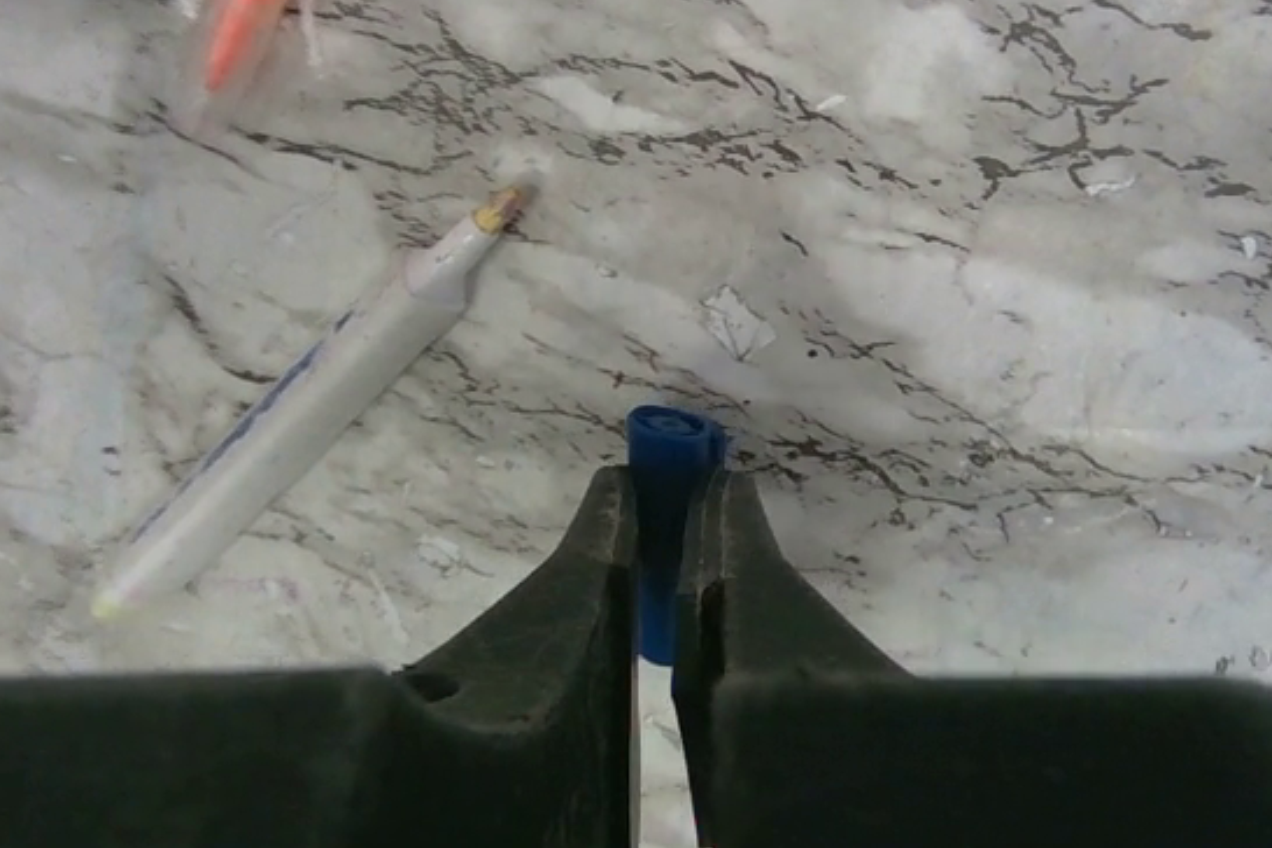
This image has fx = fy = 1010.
The white pen width?
~0.5 inches
For the log: distance between the white pen at (392, 324) and the blue cap at (672, 439)?
~1.8 inches
